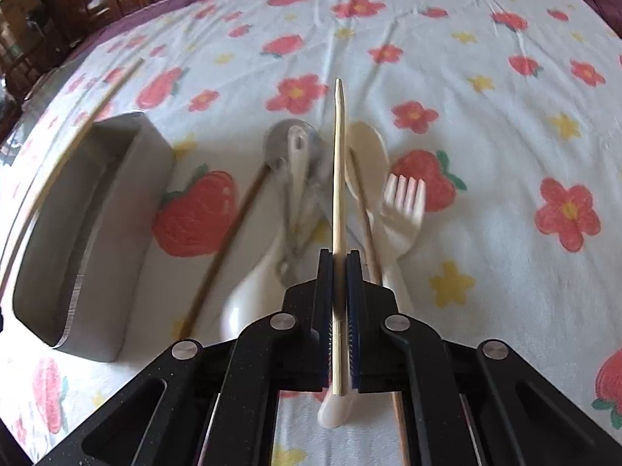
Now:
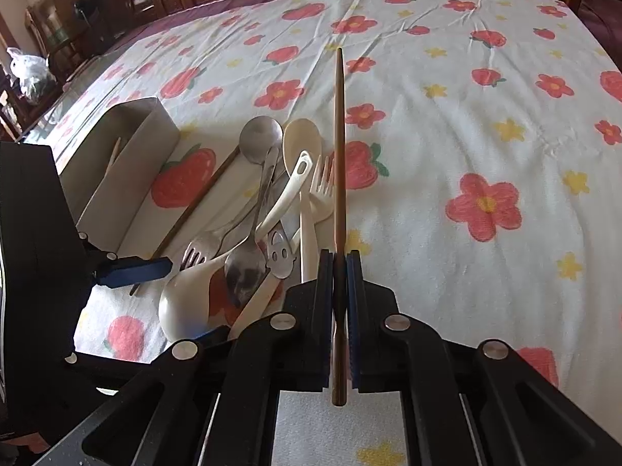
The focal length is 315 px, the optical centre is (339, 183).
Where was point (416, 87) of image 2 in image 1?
[459, 79]
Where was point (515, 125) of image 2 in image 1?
[569, 119]
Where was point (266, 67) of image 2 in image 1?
[267, 61]
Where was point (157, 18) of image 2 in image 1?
[114, 20]
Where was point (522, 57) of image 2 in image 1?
[549, 41]
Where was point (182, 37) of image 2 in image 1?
[150, 36]
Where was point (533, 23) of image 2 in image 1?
[543, 3]
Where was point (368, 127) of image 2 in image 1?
[425, 131]
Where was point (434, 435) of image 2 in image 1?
on the gripper
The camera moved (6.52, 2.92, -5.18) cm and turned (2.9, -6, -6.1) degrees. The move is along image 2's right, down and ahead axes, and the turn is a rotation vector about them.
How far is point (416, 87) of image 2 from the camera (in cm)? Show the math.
Same point in image 1: (459, 79)
Lens distortion: too large to triangulate
Estimated depth ≈ 29.7 cm
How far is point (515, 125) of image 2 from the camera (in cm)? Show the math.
Same point in image 1: (569, 119)
Lens distortion: too large to triangulate
Estimated depth ≈ 24.3 cm
